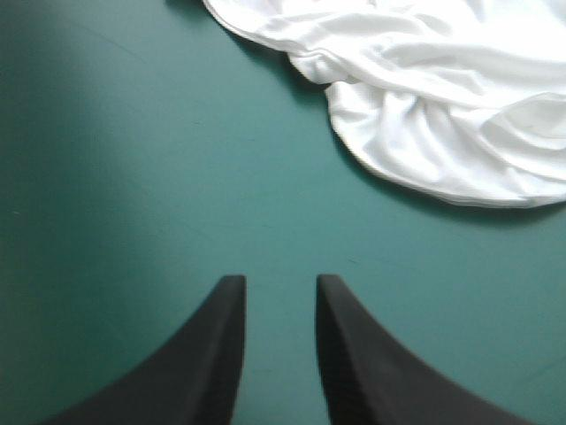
How far is the T-shirt at 424,89 from me, looking through this camera?
317 millimetres
Point 311,41 is less than 100 millimetres from camera, true?
No
Quick one: depth of point 424,196?
300 millimetres
Estimate depth: point 296,139.
324 millimetres
For this image, determine the depth of point 349,88.
334 millimetres
